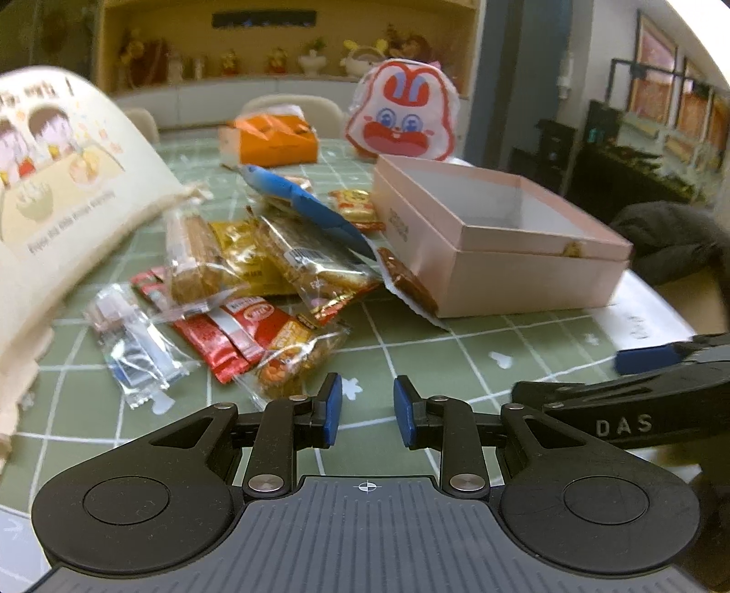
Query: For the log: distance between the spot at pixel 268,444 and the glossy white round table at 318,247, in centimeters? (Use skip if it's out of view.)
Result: skip
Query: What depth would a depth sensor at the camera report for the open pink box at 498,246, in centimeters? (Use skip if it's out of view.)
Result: Roughly 21.4cm.
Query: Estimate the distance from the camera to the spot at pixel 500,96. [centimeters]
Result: Roughly 262.1cm.
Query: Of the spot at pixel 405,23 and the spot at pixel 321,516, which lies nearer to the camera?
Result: The spot at pixel 321,516.
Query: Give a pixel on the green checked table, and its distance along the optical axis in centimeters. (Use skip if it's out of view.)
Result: 456,359, 20.2cm
